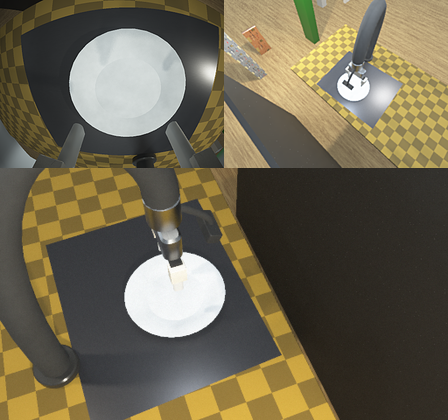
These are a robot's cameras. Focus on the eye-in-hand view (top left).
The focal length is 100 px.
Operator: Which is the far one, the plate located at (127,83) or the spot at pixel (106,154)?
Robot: the spot at pixel (106,154)
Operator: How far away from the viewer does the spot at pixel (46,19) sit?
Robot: 6.0 in
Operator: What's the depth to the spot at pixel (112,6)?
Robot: 5.5 in
